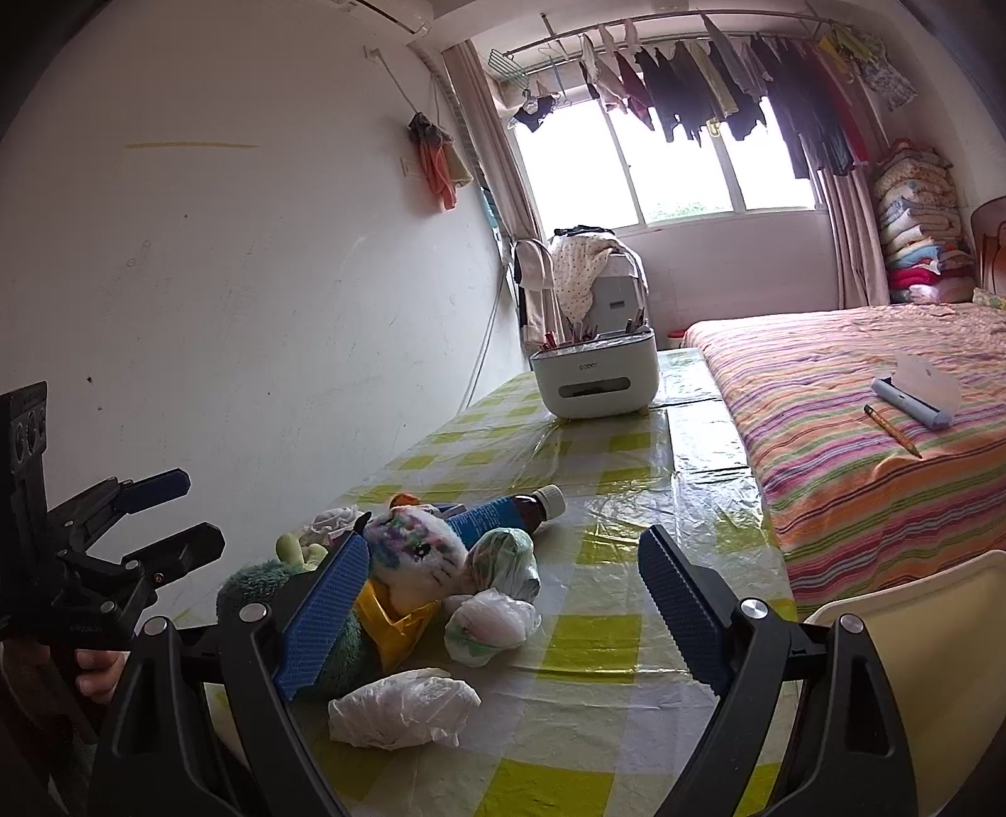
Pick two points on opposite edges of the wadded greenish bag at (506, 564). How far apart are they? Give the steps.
Real span ≈ 4.7 cm
Endpoints: (466, 563), (536, 566)
Span in pixels = √((536 − 466)² + (566 − 563)²) = 70 px
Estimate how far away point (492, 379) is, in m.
1.54
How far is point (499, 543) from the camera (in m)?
0.24
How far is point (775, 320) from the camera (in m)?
1.10
